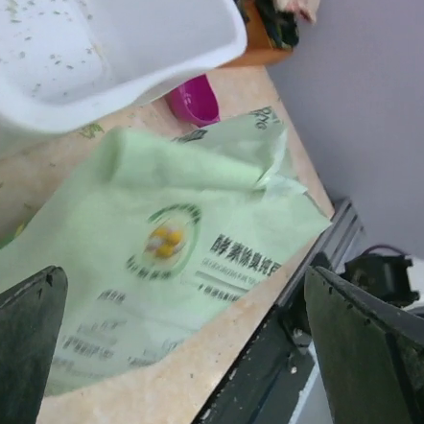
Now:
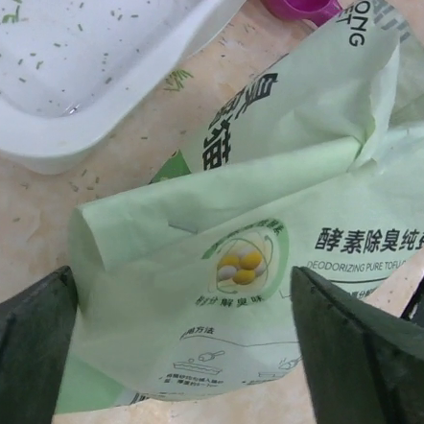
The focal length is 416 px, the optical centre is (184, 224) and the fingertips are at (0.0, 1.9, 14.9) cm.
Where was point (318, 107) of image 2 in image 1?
[238, 147]
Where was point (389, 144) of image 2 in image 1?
[274, 182]
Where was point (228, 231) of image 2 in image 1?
[173, 202]
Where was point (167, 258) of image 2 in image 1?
[136, 200]
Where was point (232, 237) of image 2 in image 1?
[170, 211]
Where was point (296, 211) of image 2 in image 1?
[212, 209]
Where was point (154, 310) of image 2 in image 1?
[100, 252]
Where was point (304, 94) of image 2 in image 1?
[228, 140]
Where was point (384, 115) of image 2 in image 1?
[278, 159]
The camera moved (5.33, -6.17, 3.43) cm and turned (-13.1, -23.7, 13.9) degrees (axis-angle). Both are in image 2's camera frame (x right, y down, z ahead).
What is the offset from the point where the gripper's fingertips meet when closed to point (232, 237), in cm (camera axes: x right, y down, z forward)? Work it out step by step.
In image 1: (170, 211)
Lens distortion: small
With the camera's turn undone = (170, 211) rotated by (13.1, 23.7, -13.9) degrees = (336, 90)
Parallax in y = 90 - 237 = -147 px
Pixels from centre = 90 - 224 = -134 px
Depth = (focal length · move down - pixels from centre · move ahead) / parallax = (416 · (-6.17) - (-134) · 3.43) / (-147) = (-2566.72 - (-459.62)) / (-147) = -2107.1 / (-147) = 14.3 cm
Right of the camera = (x - centre x) · depth / focal length = (232 - 184) · 14.3 / 416 = 1.7 cm
Down from the camera = (y - centre y) · depth / focal length = (237 - 224) · 14.3 / 416 = 0.4 cm
From the fingertips = (right, down, depth) - fingertips = (1.7, 0.4, 14.3) - (0.0, 1.9, 14.9) = (1.7, -1.5, -0.6) cm
Is that point where the fingertips would close? maybe
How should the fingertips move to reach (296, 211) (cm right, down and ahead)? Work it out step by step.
In image 1: (212, 209)
Lens distortion: small
With the camera's turn undone = (212, 209) rotated by (13.1, 23.7, -13.9) degrees = (387, 72)
Parallax in y = 72 - 211 = -139 px
Pixels from centre = 72 - 224 = -152 px
Depth = (focal length · move down - pixels from centre · move ahead) / parallax = (416 · (-6.17) - (-152) · 3.43) / (-139) = (-2566.72 - (-521.36)) / (-139) = -2045.36 / (-139) = 14.7 cm
Right of the camera = (x - centre x) · depth / focal length = (296 - 184) · 14.7 / 416 = 4.0 cm
Down from the camera = (y - centre y) · depth / focal length = (211 - 224) · 14.7 / 416 = -0.5 cm
From the fingertips = (right, down, depth) - fingertips = (4.0, -0.5, 14.7) - (0.0, 1.9, 14.9) = (4.0, -2.4, -0.2) cm
Is that point where the fingertips would close? no
